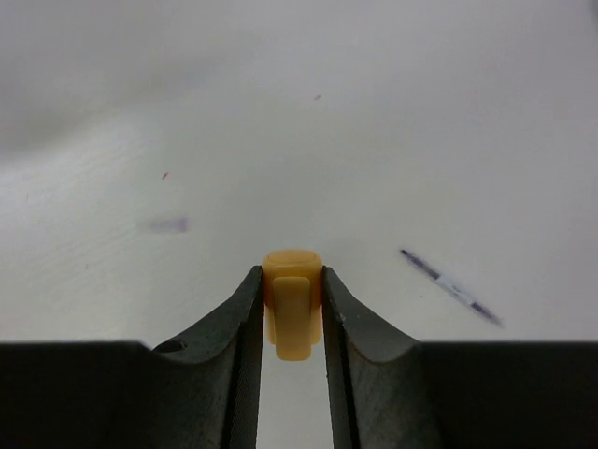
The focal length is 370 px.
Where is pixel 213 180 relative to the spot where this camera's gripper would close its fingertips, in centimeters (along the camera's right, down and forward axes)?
(-6.1, -5.5, 12.4)

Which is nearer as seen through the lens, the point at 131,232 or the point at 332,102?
the point at 131,232

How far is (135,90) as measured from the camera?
0.254 metres

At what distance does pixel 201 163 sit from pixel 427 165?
20.3cm

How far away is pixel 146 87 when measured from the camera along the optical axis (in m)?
0.256

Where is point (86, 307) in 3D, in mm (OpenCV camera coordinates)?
(-143, 56, 246)

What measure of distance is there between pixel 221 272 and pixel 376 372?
0.240 m

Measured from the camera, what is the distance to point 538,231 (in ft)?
1.271

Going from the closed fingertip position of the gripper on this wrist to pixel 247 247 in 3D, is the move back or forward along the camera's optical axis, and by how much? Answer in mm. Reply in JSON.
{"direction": "forward", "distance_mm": 133}

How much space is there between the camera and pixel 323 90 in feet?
0.989

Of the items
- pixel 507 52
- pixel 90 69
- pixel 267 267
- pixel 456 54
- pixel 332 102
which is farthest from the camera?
pixel 507 52

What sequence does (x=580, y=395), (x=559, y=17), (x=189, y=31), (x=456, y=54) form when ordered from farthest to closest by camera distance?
1. (x=559, y=17)
2. (x=456, y=54)
3. (x=189, y=31)
4. (x=580, y=395)

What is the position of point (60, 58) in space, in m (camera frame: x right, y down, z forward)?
(-0.157, -0.110, 0.239)

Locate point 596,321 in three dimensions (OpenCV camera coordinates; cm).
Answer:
(34.9, 11.2, 42.2)

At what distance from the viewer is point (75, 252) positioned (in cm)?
24.3

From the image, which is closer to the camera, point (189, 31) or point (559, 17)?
point (189, 31)

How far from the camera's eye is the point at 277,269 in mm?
136

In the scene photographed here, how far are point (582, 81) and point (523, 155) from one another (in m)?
0.128

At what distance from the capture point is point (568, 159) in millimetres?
402

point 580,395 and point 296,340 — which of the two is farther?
point 296,340

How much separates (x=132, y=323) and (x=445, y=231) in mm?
278

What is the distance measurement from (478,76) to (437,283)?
0.681 feet

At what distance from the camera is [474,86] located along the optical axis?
1.165 feet

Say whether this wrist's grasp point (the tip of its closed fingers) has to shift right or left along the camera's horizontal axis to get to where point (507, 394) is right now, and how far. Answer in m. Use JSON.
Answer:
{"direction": "right", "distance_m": 0.020}

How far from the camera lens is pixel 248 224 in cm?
28.2

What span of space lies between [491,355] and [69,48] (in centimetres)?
29.7

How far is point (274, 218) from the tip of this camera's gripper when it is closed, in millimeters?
143
